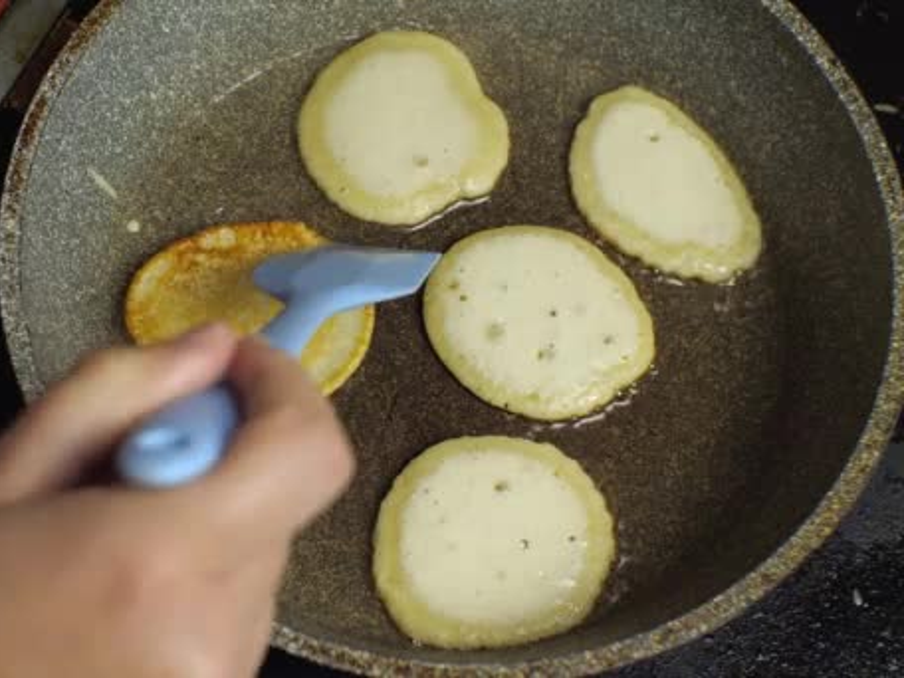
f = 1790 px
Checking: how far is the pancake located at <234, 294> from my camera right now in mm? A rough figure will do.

538 millimetres

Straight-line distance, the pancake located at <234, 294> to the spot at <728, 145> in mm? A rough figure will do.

170 millimetres

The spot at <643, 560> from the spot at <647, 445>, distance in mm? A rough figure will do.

35 millimetres

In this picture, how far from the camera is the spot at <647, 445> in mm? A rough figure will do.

532 millimetres

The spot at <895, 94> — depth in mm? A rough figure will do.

591 millimetres

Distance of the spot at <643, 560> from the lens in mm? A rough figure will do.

520 millimetres

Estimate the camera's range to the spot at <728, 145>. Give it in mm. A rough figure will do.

577 millimetres

